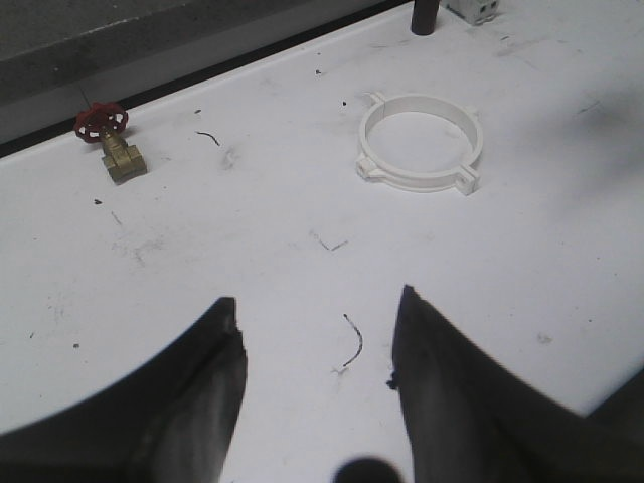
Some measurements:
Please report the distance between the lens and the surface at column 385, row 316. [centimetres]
38.3
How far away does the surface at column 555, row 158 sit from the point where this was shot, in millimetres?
484
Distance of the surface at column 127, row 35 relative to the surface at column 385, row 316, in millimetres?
363
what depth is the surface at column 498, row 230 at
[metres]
0.431
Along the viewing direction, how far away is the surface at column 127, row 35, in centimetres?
48.4
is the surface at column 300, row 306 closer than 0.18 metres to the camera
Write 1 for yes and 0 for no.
0
